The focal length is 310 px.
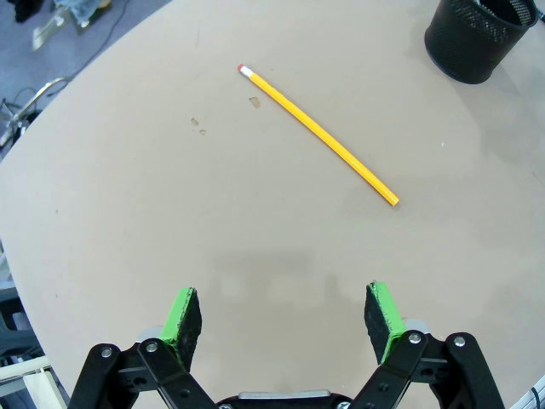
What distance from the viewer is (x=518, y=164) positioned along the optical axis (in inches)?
8.68

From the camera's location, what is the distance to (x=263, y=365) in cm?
23.3

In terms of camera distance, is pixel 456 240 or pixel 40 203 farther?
pixel 40 203

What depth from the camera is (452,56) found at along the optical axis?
217mm

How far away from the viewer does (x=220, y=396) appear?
234mm

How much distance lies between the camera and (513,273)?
0.210 m

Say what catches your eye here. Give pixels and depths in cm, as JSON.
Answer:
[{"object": "holder", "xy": [477, 35], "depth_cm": 17.3}, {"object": "pencil", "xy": [322, 135], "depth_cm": 24.6}]

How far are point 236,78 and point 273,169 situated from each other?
3.79 inches

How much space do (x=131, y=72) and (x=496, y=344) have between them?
45.1cm

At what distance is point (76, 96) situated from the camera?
0.299 m

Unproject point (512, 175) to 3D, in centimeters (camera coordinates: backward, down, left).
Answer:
(-22.0, -3.0, -21.9)

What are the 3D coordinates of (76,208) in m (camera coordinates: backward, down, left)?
(-0.278, -0.001, 0.205)

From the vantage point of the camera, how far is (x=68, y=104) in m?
0.300

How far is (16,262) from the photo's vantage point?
28.6 cm

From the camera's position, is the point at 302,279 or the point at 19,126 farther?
the point at 19,126

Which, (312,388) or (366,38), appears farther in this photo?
(366,38)

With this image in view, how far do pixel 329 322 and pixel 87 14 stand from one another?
225.6 centimetres
